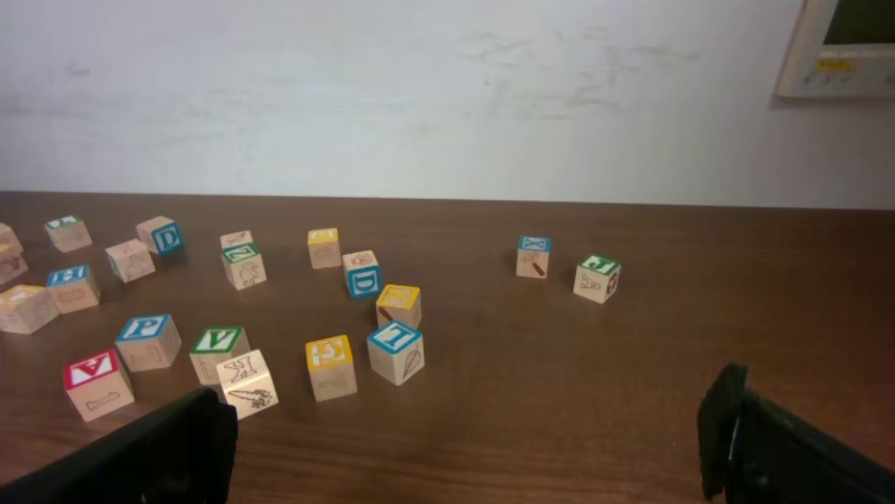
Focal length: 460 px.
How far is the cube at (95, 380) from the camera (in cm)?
31.7
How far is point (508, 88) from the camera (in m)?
0.565
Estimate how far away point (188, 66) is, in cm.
59.0
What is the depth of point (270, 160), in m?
0.642
